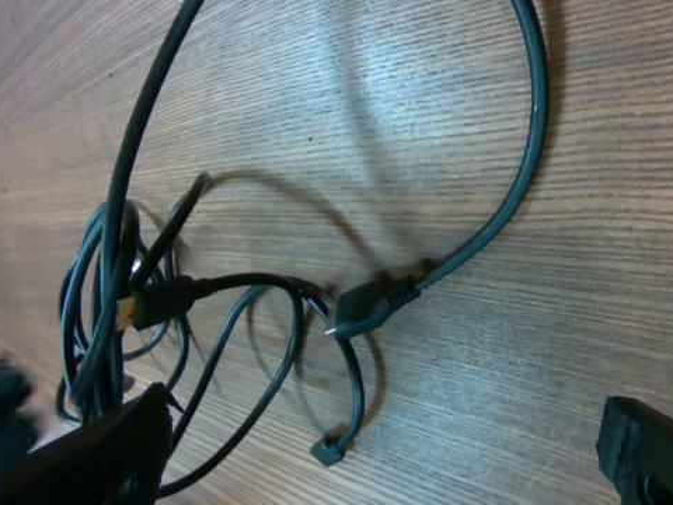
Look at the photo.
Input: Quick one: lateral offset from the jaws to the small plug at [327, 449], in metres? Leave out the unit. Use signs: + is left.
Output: +0.037
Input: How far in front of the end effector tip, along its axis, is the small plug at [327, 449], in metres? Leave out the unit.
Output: 0.114
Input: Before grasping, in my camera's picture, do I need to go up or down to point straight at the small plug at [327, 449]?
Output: down
